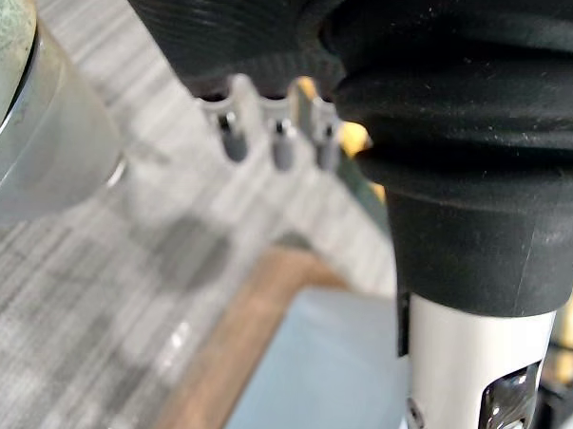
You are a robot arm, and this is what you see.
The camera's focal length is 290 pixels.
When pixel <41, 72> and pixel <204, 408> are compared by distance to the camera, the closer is pixel <41, 72>.
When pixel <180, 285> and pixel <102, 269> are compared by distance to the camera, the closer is pixel <102, 269>.
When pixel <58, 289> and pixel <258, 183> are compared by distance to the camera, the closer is pixel <58, 289>.
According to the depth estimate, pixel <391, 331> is 36.7 cm from the camera.
